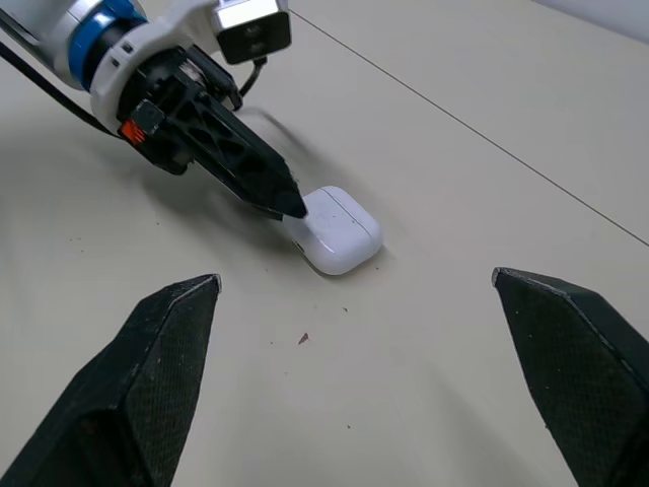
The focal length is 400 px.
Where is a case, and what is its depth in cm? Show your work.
Pixel: (337, 231)
Endpoints: (306, 258), (359, 205)
Span in the image = √((359 − 306)² + (258 − 205)²) = 75 px
Actual span ≈ 4.5 cm
Depth = focal length × actual span ÷ span in the image = 400 × 4.5 ÷ 75 = 24.0 cm
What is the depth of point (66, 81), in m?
0.224
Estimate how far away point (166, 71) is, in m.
0.193
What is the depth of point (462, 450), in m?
0.156
